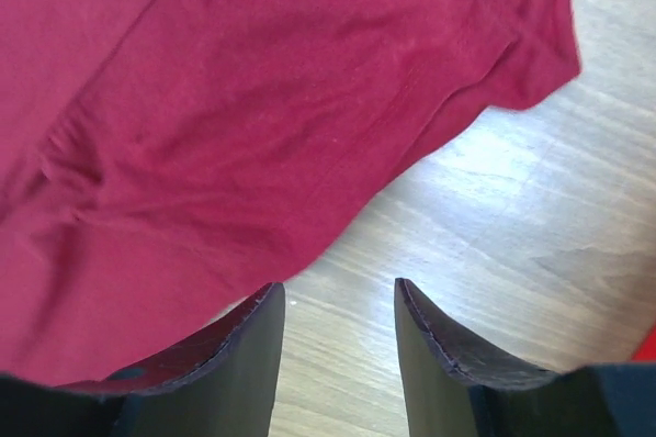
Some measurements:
Input: The red cloth at (203, 120) within 2.2 in of the fingers' ends? (Y/N)
Output: N
